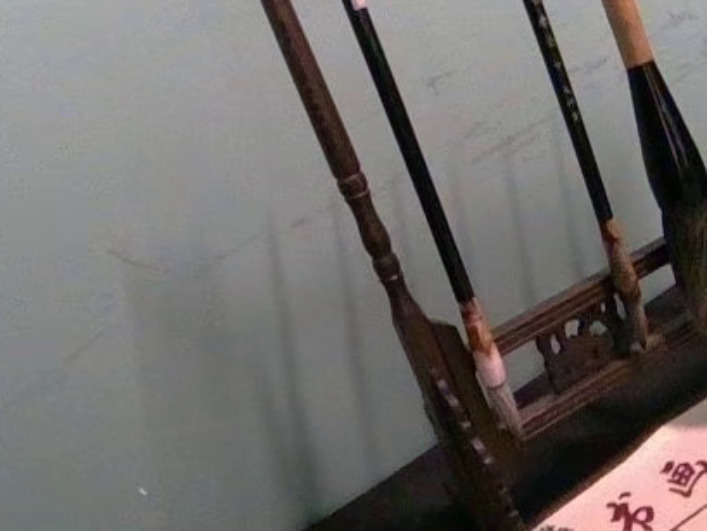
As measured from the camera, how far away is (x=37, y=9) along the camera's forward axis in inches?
11.16

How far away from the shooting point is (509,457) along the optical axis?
0.257 metres

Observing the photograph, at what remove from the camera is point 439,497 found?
1.012 ft

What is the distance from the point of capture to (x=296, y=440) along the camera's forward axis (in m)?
0.348

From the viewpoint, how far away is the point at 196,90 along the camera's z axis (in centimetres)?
31.0

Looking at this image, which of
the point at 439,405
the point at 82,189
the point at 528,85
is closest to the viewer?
the point at 439,405

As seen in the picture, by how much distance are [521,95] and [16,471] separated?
0.311 metres

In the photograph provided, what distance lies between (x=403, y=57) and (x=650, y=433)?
0.205 meters

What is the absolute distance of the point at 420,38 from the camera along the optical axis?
0.345 metres

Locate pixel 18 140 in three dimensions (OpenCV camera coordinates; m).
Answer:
(-0.146, -0.054, 0.289)

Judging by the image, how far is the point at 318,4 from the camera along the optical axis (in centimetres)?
31.6

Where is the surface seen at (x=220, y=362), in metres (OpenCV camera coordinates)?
(-0.064, 0.046, 0.331)

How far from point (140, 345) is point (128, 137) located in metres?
0.096

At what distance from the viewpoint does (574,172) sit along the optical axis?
0.381 m

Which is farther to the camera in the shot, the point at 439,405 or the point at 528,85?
the point at 528,85

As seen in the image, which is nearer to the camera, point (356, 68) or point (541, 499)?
point (541, 499)

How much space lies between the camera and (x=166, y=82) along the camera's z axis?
30.5cm

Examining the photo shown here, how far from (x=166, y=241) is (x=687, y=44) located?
0.340 meters

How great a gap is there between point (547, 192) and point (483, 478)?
190mm

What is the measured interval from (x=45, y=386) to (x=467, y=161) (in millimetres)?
234

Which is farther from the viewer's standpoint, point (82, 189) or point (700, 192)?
point (82, 189)

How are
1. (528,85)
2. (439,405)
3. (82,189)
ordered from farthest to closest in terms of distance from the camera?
(528,85), (82,189), (439,405)

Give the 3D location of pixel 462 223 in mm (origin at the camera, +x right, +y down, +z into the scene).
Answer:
(58, -22, 363)
